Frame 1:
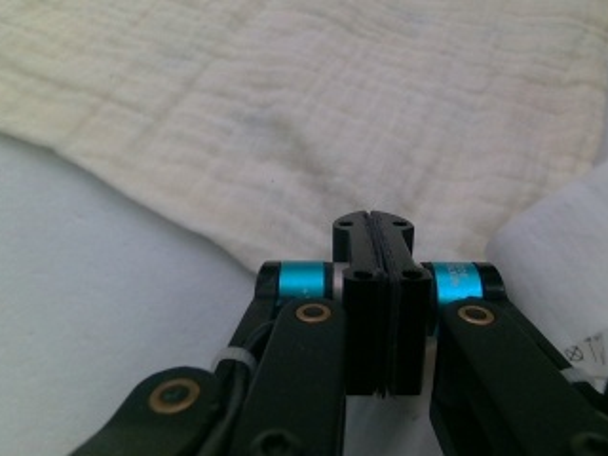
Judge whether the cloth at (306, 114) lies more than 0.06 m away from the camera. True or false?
true

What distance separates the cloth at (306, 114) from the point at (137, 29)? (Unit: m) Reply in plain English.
The cloth at (306, 114) and the point at (137, 29) are 0.083 m apart.

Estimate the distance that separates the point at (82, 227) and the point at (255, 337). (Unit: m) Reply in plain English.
Measured in 3D, the distance from the point at (82, 227) to the point at (255, 337) is 0.081 m.

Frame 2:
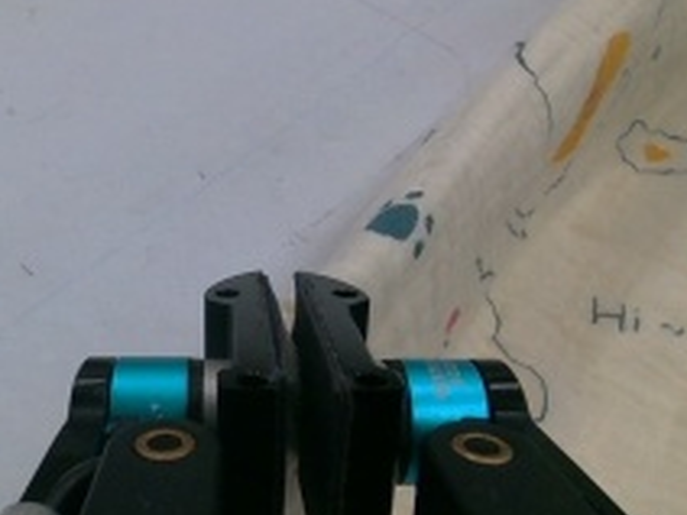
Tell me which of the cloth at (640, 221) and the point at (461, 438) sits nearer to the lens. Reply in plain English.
Between the cloth at (640, 221) and the point at (461, 438), the one closer to the camera is the point at (461, 438).

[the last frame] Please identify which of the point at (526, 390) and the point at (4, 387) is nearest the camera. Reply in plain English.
Comparing the point at (526, 390) with the point at (4, 387), the nearer to the camera is the point at (4, 387).

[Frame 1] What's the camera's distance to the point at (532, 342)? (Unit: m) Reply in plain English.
Seen from the camera, the point at (532, 342) lies at a depth of 0.062 m.

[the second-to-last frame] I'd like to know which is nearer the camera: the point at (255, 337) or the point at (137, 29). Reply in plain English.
Of the point at (255, 337) and the point at (137, 29), the one in front from the camera's view is the point at (255, 337).

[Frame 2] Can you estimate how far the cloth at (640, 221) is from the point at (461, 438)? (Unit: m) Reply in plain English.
Measured in 3D, the distance from the point at (461, 438) to the cloth at (640, 221) is 0.202 m.

